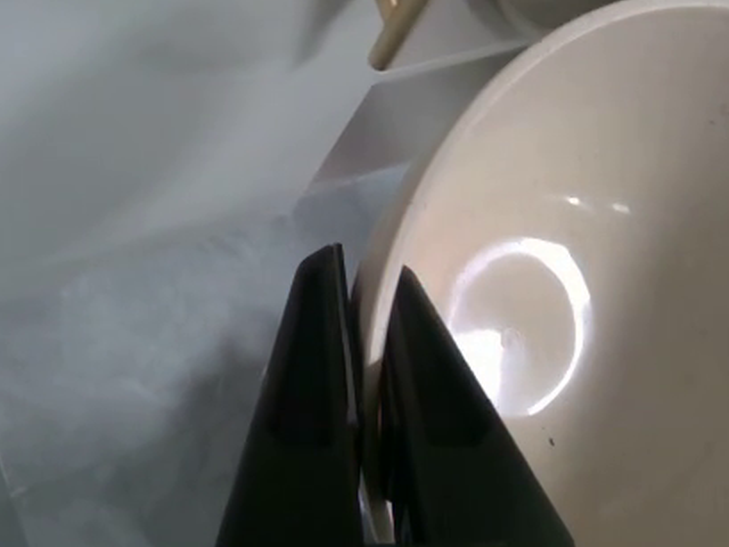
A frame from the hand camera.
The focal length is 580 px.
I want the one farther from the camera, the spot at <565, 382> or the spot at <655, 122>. the spot at <565, 382>
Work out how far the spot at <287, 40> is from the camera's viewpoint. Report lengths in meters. 0.238 metres
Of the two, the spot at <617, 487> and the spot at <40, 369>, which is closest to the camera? the spot at <617, 487>
